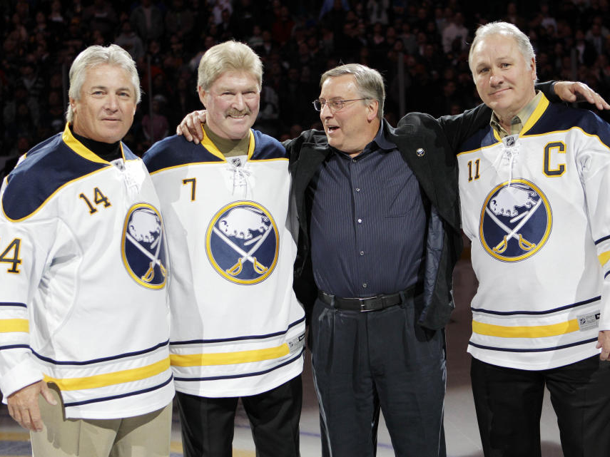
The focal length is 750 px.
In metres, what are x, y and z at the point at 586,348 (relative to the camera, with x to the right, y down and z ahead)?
(0.99, 0.42, 2.60)

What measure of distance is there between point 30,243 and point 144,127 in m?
6.27

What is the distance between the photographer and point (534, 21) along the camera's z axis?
1103cm

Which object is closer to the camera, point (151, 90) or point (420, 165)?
point (420, 165)

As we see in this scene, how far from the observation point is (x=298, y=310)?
282 cm

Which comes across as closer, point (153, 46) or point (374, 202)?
point (374, 202)

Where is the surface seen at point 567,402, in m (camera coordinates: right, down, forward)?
(0.92, 0.61, 2.61)

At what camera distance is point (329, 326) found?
8.99 feet

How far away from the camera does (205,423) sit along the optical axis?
2679 millimetres

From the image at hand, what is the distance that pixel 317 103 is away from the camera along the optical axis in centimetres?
289

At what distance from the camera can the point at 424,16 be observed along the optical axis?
11.0 metres

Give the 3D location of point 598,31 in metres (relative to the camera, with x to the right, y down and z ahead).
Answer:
(4.28, -2.87, 10.80)

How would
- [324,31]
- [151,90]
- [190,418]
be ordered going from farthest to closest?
[324,31] > [151,90] > [190,418]

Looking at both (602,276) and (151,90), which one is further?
(151,90)

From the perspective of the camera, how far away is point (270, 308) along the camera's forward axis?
267 centimetres

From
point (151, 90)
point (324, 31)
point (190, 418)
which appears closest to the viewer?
point (190, 418)

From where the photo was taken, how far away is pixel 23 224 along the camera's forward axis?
2.21m

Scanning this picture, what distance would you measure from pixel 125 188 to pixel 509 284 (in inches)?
53.4

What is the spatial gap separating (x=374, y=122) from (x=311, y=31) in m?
7.37

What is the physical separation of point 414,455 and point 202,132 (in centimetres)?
142

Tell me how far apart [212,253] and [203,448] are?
710 mm

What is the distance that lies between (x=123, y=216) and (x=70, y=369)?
0.50 meters

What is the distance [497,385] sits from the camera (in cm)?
270
